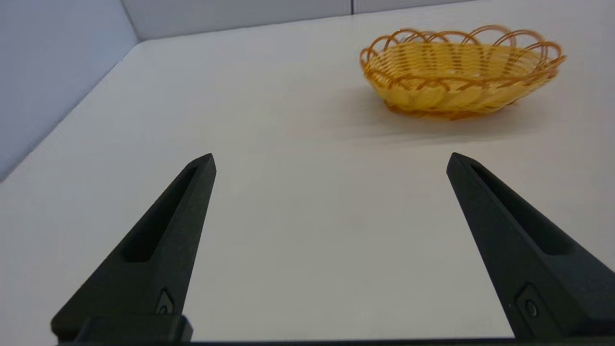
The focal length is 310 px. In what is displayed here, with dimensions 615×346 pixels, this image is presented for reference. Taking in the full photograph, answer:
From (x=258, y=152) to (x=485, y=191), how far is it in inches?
9.35

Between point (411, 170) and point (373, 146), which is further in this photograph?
point (373, 146)

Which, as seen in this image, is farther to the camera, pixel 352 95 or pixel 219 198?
pixel 352 95

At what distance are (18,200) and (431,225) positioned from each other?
37.4 centimetres

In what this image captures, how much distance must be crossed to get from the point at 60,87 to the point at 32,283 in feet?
1.00

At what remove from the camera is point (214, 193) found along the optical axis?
0.27m

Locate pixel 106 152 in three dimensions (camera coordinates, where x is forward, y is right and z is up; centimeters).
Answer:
(33.7, -22.5, 2.8)

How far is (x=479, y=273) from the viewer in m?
0.19

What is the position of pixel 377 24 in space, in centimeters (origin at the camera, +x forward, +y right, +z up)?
(52.9, 11.3, 26.3)

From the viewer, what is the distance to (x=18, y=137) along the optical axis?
35.3 centimetres

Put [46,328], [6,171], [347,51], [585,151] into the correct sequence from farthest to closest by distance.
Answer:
[347,51] > [6,171] > [585,151] > [46,328]

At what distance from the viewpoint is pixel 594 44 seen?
39.0cm

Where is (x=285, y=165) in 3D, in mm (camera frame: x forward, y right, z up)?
(286, -25, 11)

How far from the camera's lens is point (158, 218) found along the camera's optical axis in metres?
0.09

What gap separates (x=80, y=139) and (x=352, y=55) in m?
0.37

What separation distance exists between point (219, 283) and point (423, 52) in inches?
12.15

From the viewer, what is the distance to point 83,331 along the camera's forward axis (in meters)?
0.06

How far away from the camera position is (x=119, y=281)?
67mm

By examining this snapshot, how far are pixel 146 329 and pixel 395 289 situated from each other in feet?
0.53

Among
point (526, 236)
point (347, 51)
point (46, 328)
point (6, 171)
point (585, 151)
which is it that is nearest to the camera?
point (526, 236)

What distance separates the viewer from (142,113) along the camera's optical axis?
39.1 centimetres

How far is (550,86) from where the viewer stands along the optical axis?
333 millimetres

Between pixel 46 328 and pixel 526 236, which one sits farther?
pixel 46 328
